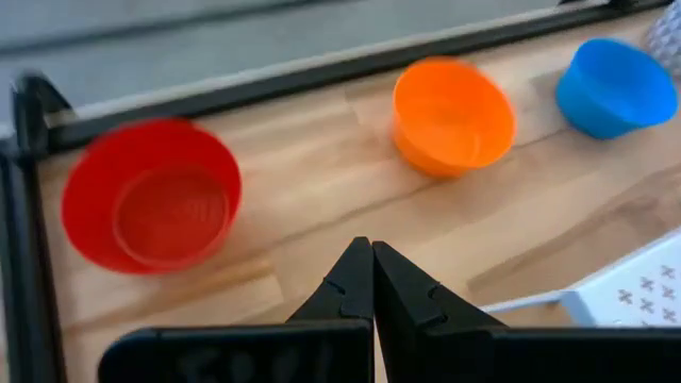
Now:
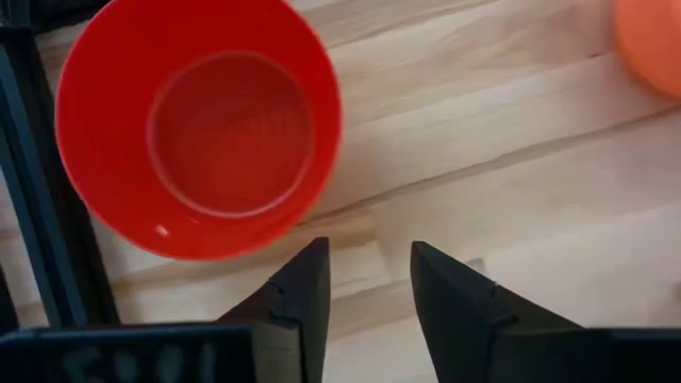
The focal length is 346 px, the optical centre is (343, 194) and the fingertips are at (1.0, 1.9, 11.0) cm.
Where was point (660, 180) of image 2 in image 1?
[440, 220]
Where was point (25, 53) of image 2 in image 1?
[31, 173]
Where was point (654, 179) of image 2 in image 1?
[437, 219]
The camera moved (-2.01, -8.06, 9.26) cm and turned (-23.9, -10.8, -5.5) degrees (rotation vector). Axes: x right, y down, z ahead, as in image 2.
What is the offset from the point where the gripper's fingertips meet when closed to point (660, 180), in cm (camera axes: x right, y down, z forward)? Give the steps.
Same point in image 1: (440, 220)
Lens distortion: small
Without the rotation = (440, 220) rotated by (23.9, 10.8, 5.5) degrees = (528, 81)
Disparity in x = 528 − 660 = -132 px
Pixels from centre = 528 − 343 = 185 px
Depth = (focal length × move right − pixels from centre × move ahead) ÷ disparity = (346 × (-2.01) − 185 × 9.26) ÷ (-132) = (-695.46 − 1713.1) ÷ (-132) = -2408.56 ÷ (-132) = 18.2 cm
Right of the camera ≈ 16.9 cm
Down from the camera ≈ -0.8 cm
Offset = (right, down, depth) − fingertips = (16.9, -0.8, 18.2) − (1.0, 1.9, 11.0) = (15.9, -2.7, 7.2) cm
Between the fingers? no
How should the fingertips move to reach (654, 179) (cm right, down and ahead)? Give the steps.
Same point in image 1: (437, 219)
Lens distortion: small
Without the rotation = (437, 219) rotated by (23.9, 10.8, 5.5) degrees = (525, 80)
Disparity in x = 525 − 654 = -129 px
Pixels from centre = 525 − 343 = 182 px
Depth = (focal length × move right − pixels from centre × move ahead) ÷ disparity = (346 × (-2.01) − 182 × 9.26) ÷ (-129) = (-695.46 − 1685.32) ÷ (-129) = -2380.78 ÷ (-129) = 18.5 cm
Right of the camera ≈ 16.9 cm
Down from the camera ≈ -0.8 cm
Offset = (right, down, depth) − fingertips = (16.9, -0.8, 18.5) − (1.0, 1.9, 11.0) = (15.9, -2.7, 7.5) cm
Between the fingers? no
